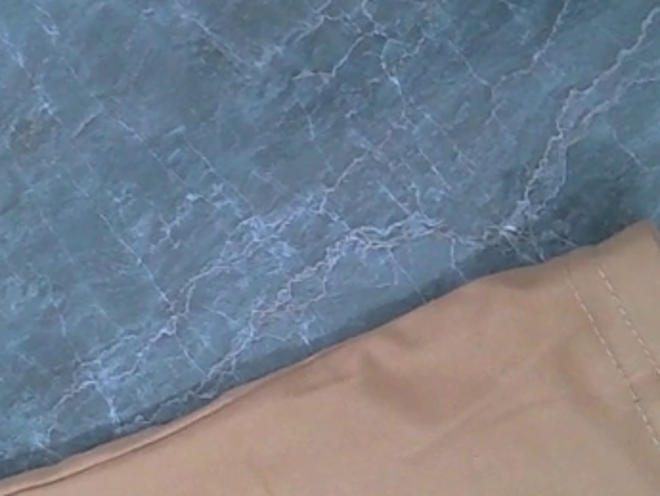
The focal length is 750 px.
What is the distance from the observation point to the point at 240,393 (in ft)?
0.615

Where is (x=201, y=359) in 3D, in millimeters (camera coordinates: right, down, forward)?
(-33, 29, 190)

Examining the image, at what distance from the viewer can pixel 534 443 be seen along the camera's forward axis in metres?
0.168

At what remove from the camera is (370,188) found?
175 millimetres

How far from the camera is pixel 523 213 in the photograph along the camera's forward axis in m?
0.166

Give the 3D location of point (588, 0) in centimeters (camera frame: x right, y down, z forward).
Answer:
(5.2, -5.0, 16.0)

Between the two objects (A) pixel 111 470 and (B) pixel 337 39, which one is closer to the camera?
(B) pixel 337 39

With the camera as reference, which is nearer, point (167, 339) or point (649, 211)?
point (649, 211)

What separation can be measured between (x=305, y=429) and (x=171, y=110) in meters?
0.086

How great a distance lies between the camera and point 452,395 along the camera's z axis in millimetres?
173

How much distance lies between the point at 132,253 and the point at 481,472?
10.3cm

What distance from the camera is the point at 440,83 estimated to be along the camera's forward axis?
6.67 inches

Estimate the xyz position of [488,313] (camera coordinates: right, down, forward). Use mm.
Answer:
(35, 15, 169)

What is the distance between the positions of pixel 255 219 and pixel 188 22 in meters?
0.050

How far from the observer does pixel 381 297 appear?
176 millimetres

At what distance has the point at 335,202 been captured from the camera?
17.8 cm

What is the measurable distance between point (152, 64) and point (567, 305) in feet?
0.375

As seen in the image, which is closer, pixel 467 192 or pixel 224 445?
pixel 467 192

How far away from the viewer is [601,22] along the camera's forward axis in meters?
0.160

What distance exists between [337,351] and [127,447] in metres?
0.067

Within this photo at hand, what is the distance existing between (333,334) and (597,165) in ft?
0.226
